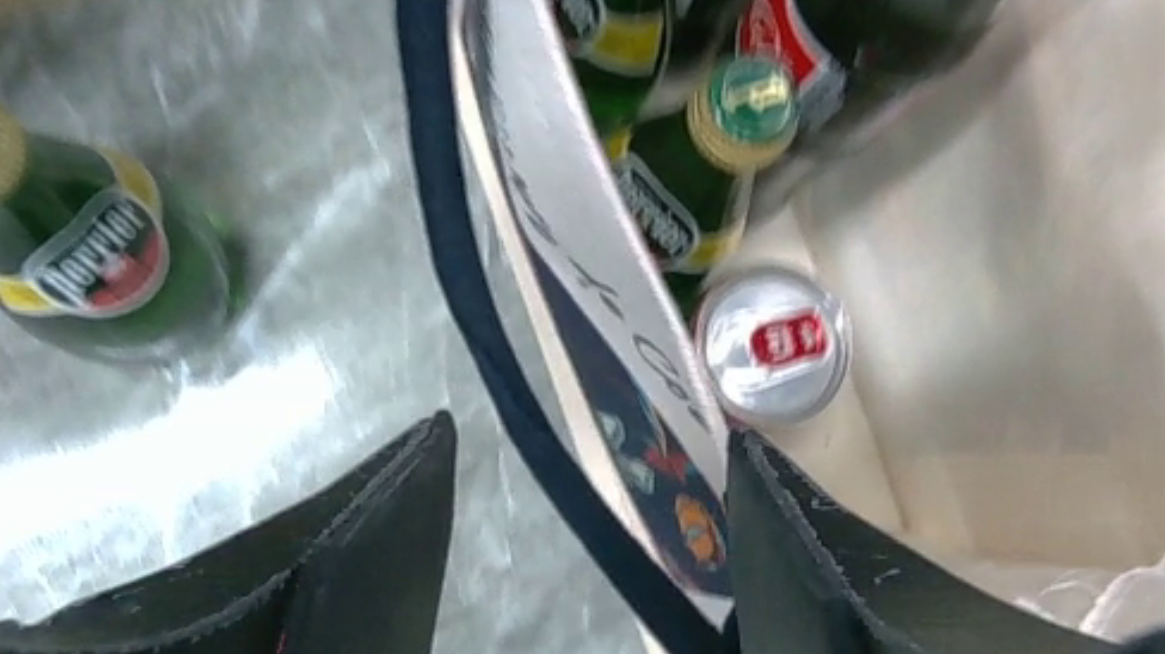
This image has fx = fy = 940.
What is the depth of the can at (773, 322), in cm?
30.0
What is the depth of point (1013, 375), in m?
0.334
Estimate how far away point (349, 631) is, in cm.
9.6
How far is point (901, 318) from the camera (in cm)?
39.5
